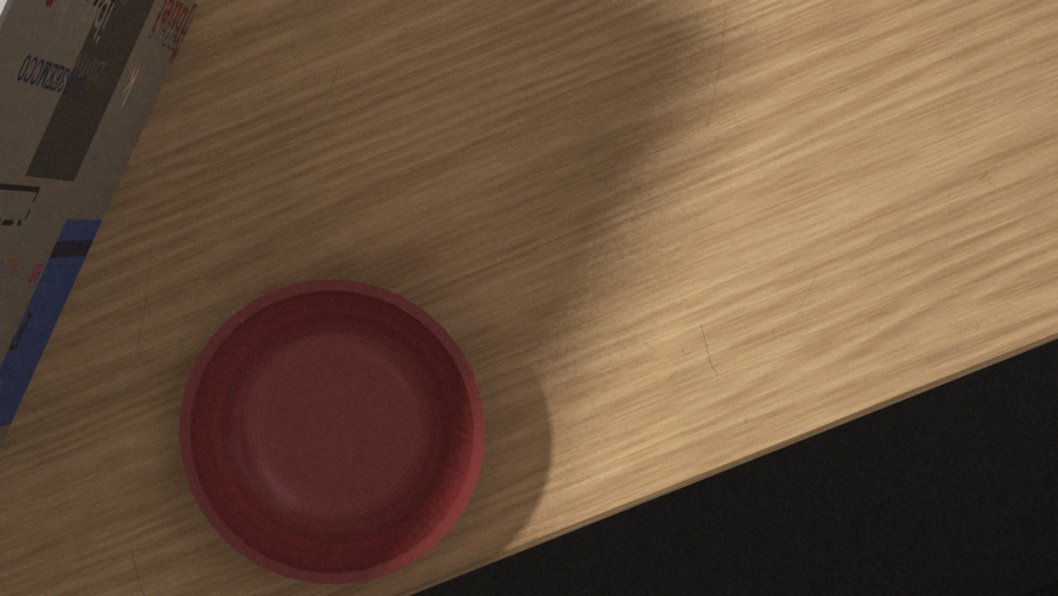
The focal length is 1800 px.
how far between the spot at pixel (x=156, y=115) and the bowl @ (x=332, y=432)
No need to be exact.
~10 cm.
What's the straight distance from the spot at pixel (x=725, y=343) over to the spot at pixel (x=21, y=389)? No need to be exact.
~20 cm.
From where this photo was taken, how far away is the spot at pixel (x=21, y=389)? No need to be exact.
~50 cm.
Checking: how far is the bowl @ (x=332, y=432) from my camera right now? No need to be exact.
~51 cm.
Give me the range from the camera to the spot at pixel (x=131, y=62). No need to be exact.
~46 cm.
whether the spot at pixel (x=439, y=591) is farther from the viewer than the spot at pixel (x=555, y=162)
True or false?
True.
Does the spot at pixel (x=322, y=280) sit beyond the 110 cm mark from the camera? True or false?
False.
